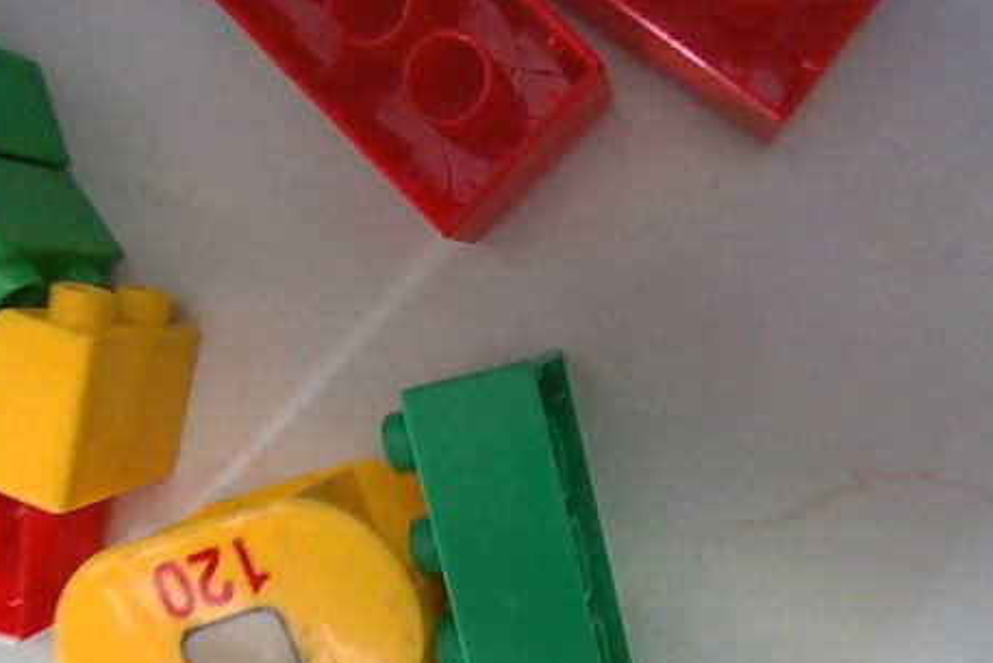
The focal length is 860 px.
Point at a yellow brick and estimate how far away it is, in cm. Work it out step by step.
Position in the image: (51, 407)
Endpoints: (25, 501), (67, 284)
Apparent span = sqrt((67 - 25)^2 + (501 - 284)^2) = 221 px
Actual span ≈ 3.5 cm
Distance = focal length * actual span / apparent span = 860 * 3.5 / 221 = 13.6 cm
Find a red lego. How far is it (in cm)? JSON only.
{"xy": [409, 31], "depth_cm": 11.8}
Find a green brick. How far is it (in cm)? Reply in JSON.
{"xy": [489, 440], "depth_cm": 11.6}
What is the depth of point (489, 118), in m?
0.119
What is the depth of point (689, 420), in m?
0.141
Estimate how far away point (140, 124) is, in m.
0.153
